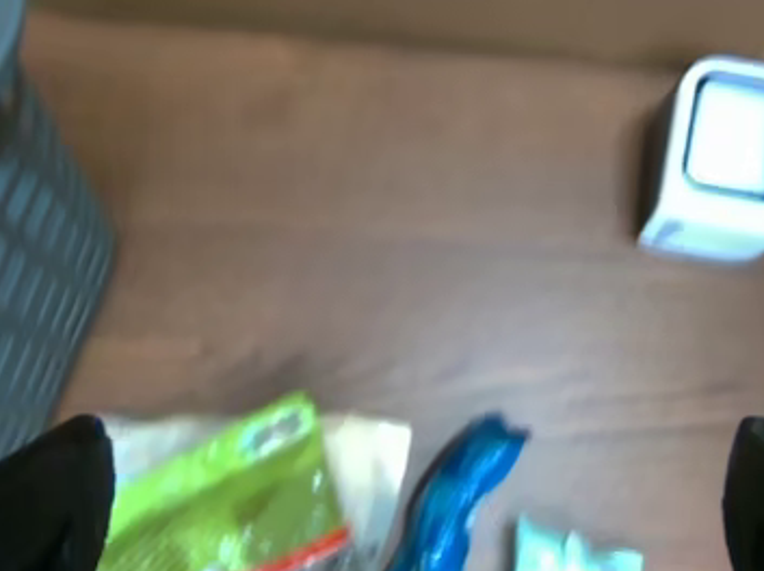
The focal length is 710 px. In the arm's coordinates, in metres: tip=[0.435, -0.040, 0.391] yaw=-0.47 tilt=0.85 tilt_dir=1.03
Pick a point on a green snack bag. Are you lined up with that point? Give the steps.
Green snack bag: pixel (226, 520)
Where the gripper would land if lowered vertically: (358, 489)
Gap right in the image ~ -0.072 m
Gap up in the image ~ -0.017 m
Image right, in the arm's axes = (cos(yaw), sin(yaw)) = (cos(-0.47), sin(-0.47)) = (0.892, -0.453)
Image up, in the arm's axes = (-sin(yaw), cos(yaw)) = (0.453, 0.892)
Move = gap right * image right + gap up * image up = -0.072 * (0.892, -0.453) + (-0.017) * (0.453, 0.892) = (-0.072, 0.017) m
Target = tip + move = (0.435, -0.040) + (-0.072, 0.017) = (0.363, -0.023) m
Length of the move = sqrt((-0.072)**2 + 0.017**2) = 0.074 m
Lined up (within 0.02 m)? 0.074 >= 0.02, so no
